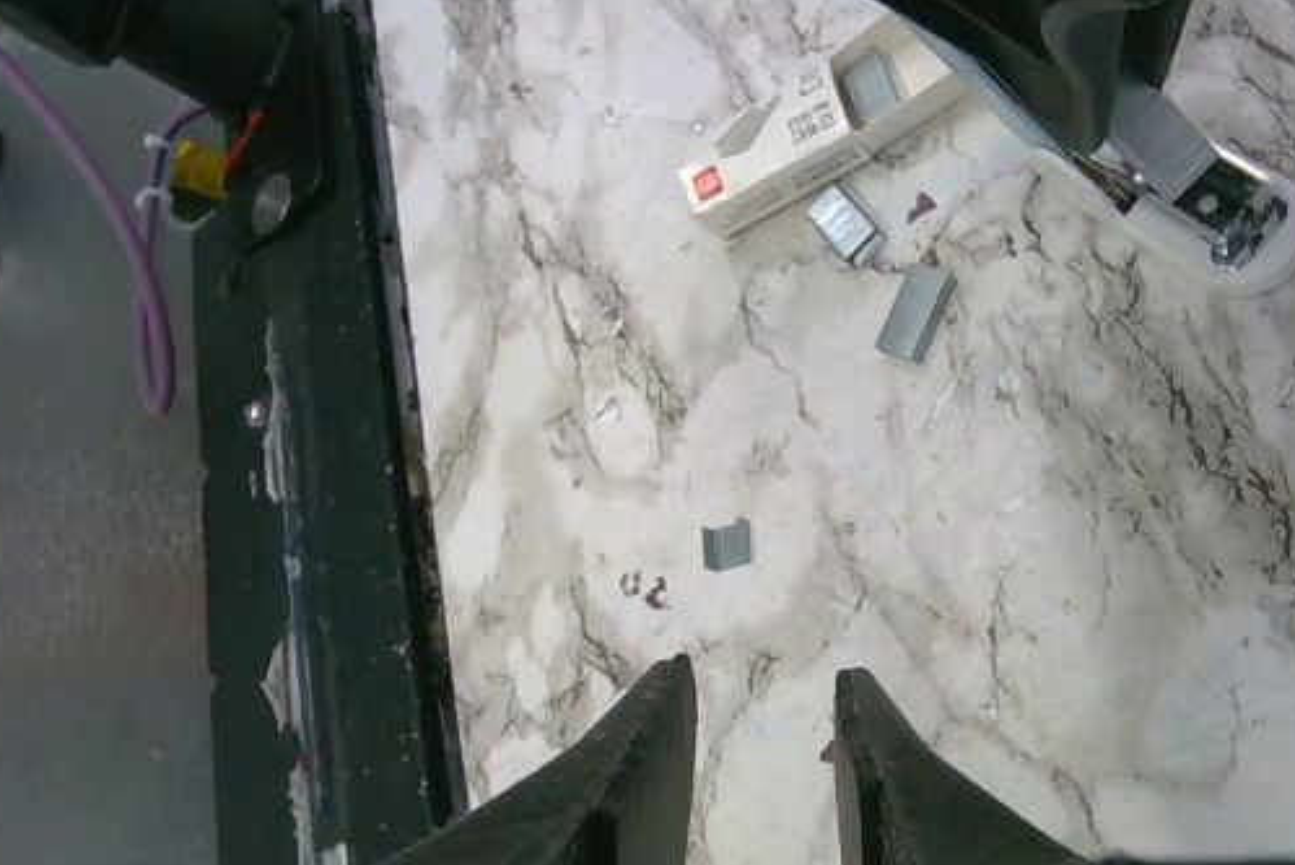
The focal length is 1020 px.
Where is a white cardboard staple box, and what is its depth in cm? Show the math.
Position in the image: (862, 97)
Endpoints: (787, 89), (844, 172)
Size in pixels = sqrt((844 - 787)**2 + (172 - 89)**2) = 101 px
True size ~ 2.8 cm
Distance = focal length * true size / size in pixels = 1020 * 2.8 / 101 = 28.3 cm
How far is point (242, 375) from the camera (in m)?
0.46
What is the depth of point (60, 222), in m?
0.61
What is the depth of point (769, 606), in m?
0.29
